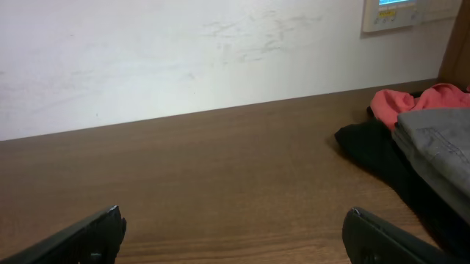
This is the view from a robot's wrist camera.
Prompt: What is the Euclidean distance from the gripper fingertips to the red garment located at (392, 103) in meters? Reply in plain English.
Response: Around 0.444 m to the red garment.

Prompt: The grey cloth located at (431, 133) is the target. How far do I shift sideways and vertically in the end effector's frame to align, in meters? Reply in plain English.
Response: In the end effector's frame, pointing the fingers straight at the grey cloth located at (431, 133) calls for a shift of 0.258 m to the right and 0.059 m down.

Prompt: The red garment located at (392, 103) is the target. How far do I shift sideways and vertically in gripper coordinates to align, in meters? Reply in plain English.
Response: The gripper should go 0.284 m to the right and 0.059 m down.

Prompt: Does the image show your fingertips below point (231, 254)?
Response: No.

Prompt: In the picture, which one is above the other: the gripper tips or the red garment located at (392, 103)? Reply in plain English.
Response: The red garment located at (392, 103) appears above the gripper tips in the picture.

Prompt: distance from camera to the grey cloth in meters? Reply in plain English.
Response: Roughly 0.308 m from the viewpoint.

